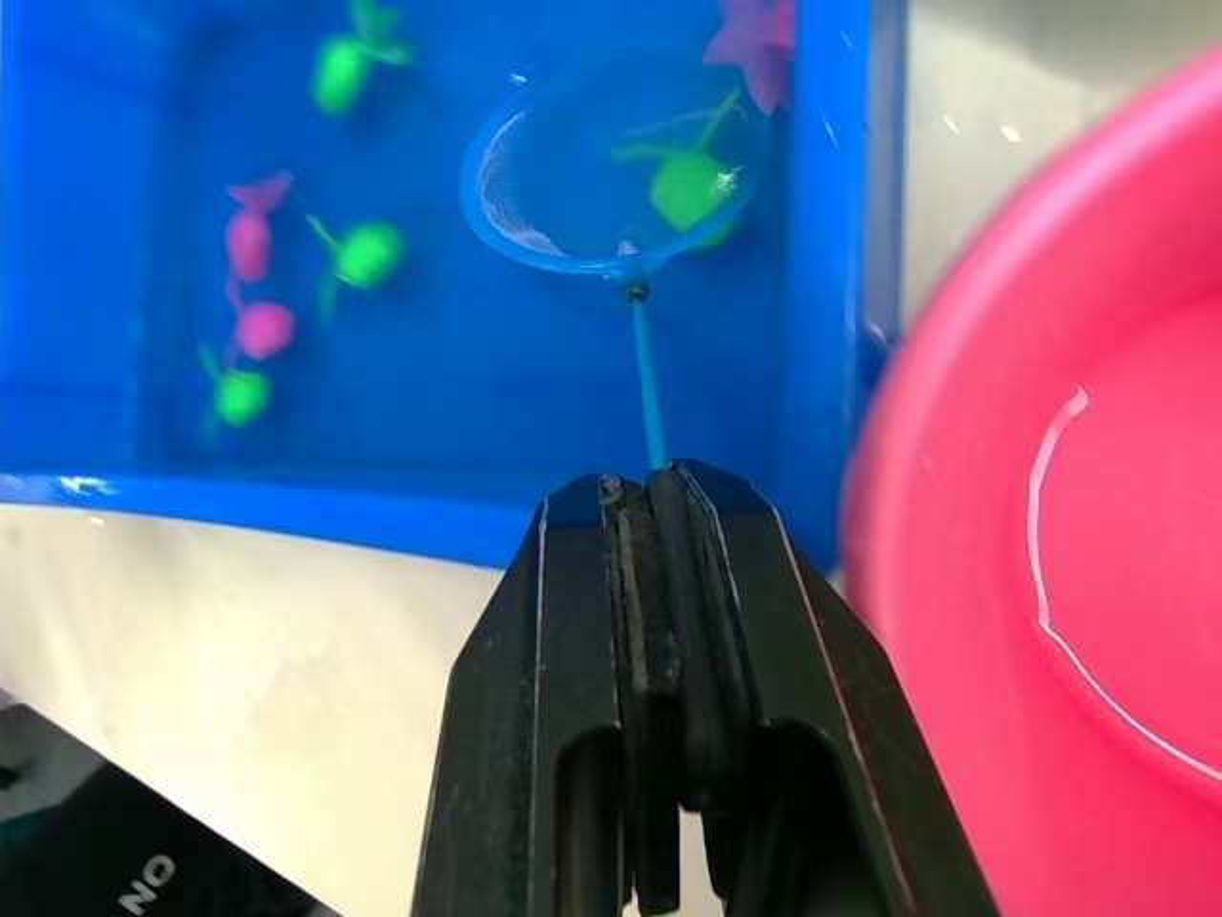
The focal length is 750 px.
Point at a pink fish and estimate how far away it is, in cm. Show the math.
Pixel: (249, 234)
Opposite edges: (235, 272), (260, 182)
Apparent size = √((260 - 235)² + (272 - 182)²) = 93 px
Real size ≈ 3.2 cm
Distance = focal length × real size / apparent size = 750 × 3.2 / 93 = 25.8 cm
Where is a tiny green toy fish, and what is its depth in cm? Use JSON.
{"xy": [367, 256], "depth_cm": 21.7}
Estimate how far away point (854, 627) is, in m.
0.06
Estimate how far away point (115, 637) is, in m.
0.34
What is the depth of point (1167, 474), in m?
0.13
